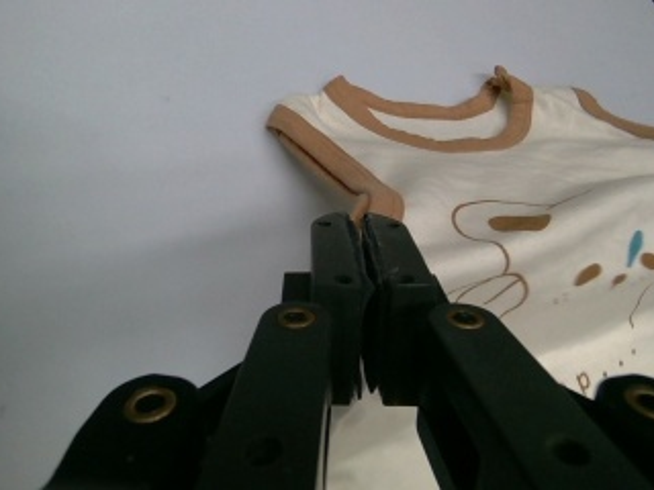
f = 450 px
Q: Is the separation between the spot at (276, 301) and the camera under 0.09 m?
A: no
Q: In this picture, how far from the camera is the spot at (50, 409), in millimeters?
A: around 144 mm
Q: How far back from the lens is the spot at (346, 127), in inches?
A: around 9.2 in
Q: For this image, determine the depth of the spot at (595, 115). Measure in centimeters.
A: around 29.3 cm
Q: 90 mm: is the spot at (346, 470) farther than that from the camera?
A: yes
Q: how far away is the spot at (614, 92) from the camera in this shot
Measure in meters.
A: around 0.336 m
